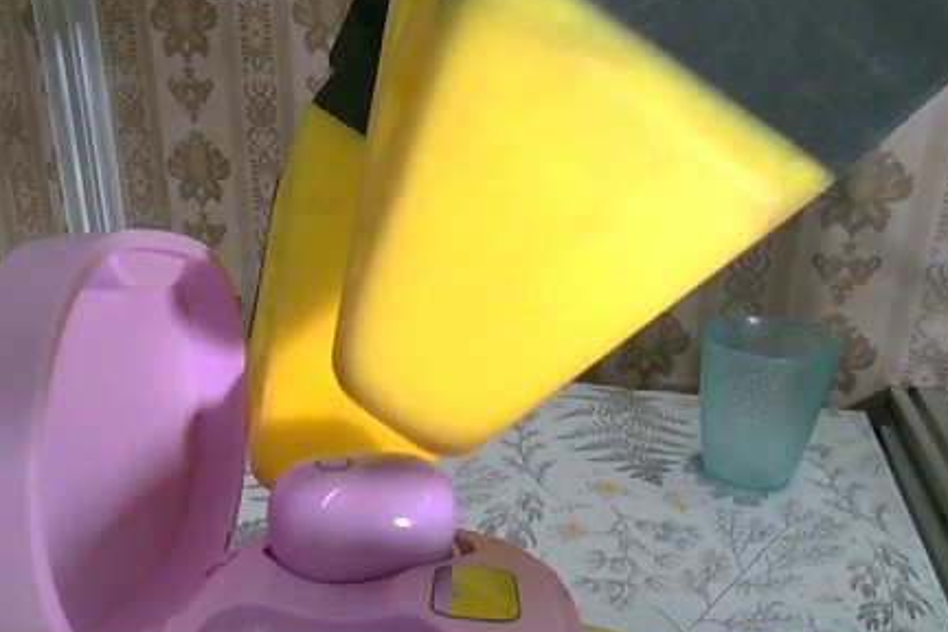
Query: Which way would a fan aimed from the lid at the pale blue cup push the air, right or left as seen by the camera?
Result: right
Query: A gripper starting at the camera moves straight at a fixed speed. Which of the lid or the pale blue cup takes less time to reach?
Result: the lid
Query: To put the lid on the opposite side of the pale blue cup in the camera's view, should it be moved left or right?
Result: right
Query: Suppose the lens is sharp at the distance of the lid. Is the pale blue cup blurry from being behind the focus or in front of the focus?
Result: behind the focus
